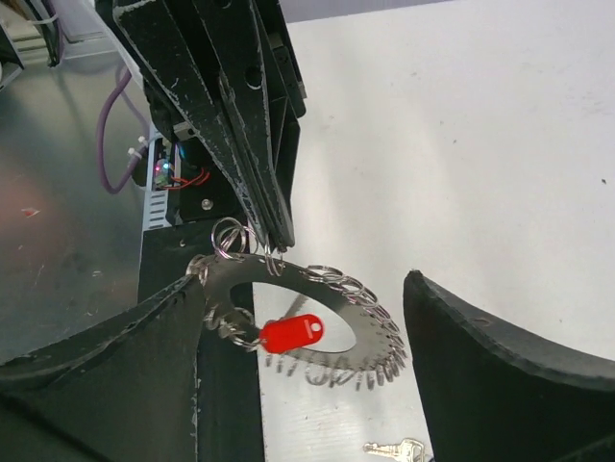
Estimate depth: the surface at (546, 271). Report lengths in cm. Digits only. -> 43.9
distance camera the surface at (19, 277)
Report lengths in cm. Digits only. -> 48.3
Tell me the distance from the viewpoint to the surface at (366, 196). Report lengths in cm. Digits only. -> 50.2
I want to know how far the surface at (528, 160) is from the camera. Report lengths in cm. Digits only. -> 51.1
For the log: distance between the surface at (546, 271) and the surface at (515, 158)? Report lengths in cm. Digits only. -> 15.4
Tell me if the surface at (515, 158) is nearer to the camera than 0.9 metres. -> yes
